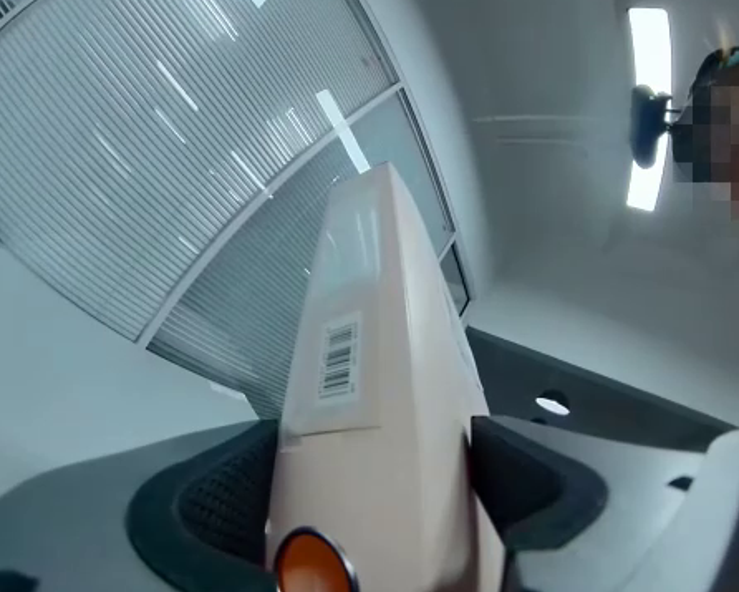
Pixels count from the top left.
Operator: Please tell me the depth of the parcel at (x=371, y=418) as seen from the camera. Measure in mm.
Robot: 86 mm
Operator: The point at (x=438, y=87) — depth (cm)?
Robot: 119.7 cm
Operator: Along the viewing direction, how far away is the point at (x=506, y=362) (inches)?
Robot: 116.8 in
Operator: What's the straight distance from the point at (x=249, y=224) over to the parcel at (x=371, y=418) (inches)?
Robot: 35.2 in
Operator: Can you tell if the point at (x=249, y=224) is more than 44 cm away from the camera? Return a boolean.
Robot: true
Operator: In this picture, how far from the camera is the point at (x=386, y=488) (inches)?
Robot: 2.7 in
